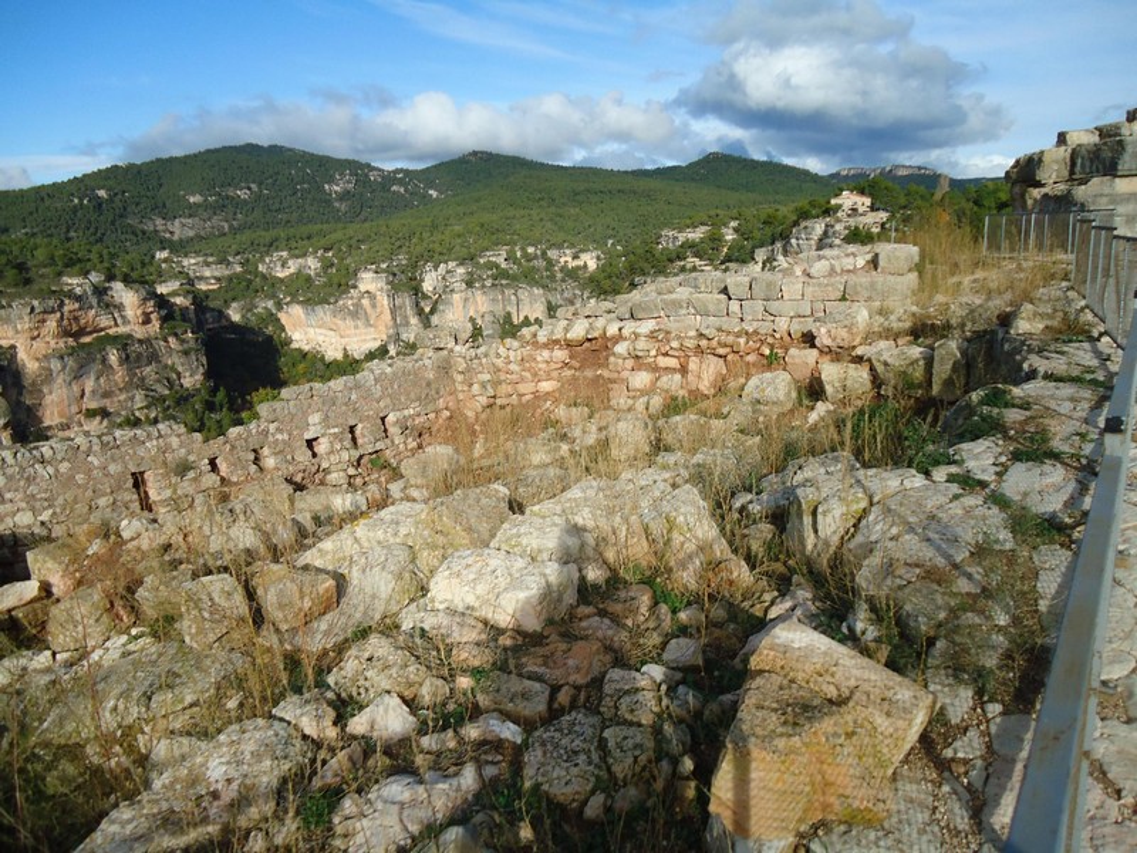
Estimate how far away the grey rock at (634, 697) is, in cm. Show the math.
Edges: (599, 703), (662, 703)
True span ≈ 25.9 cm
Span in pixels = 662 - 599 = 63 px
Focal length ≈ 650 px
Depth = focal length * true span / span in pixels = 650 * 25.9 / 63 = 267.2 cm
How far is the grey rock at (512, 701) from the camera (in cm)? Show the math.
Edges: (475, 686), (549, 708)
True span ≈ 33.0 cm
Span in pixels = sqrt((549 - 475)^2 + (708 - 686)^2) = 77 px
Depth = focal length * true span / span in pixels = 650 * 33.0 / 77 = 278.6 cm
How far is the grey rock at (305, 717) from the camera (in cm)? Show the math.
Edges: (280, 702), (339, 737)
True span ≈ 29.6 cm
Span in pixels = sqrt((339 - 280)^2 + (737 - 702)^2) = 69 px
Depth = focal length * true span / span in pixels = 650 * 29.6 / 69 = 278.8 cm
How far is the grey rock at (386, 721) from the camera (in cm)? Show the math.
Edges: (349, 734), (397, 695)
True span ≈ 26.0 cm
Span in pixels = sqrt((397 - 349)^2 + (734 - 695)^2) = 62 px
Depth = focal length * true span / span in pixels = 650 * 26.0 / 62 = 272.6 cm
